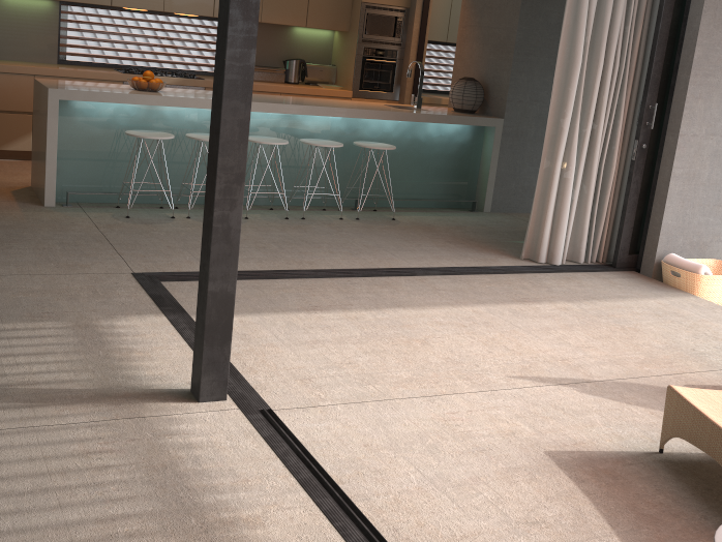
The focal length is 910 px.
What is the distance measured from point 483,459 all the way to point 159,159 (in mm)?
4624

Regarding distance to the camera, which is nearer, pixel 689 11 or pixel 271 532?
pixel 271 532

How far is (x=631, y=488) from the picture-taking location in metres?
3.53

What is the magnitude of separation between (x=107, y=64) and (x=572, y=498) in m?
7.63

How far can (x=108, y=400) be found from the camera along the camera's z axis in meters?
3.70

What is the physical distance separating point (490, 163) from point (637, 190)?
1.96 m

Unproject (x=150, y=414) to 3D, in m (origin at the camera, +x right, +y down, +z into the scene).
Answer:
(-0.83, 0.57, 3.62)

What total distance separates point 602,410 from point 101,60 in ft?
23.3

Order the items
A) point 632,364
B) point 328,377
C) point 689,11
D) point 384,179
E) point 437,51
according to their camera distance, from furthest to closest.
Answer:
point 437,51 → point 384,179 → point 689,11 → point 632,364 → point 328,377

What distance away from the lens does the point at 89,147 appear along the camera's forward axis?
711cm

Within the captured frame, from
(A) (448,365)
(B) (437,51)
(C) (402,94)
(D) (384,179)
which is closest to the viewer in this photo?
(A) (448,365)

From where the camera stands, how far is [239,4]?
339 centimetres

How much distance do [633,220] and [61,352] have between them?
4537mm

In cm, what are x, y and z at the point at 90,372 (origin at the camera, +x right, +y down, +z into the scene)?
(-117, 44, 395)

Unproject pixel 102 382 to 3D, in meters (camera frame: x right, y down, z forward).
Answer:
(-1.10, 0.47, 3.87)

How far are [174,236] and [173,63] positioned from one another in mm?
3983

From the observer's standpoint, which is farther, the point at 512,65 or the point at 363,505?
the point at 512,65

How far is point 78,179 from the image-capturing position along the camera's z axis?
281 inches

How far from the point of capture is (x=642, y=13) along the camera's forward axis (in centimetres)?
671

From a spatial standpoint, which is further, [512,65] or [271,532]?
[512,65]

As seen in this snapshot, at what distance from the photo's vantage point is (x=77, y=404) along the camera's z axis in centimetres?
363

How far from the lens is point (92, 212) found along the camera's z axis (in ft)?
22.7

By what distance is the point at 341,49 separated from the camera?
10.3 m
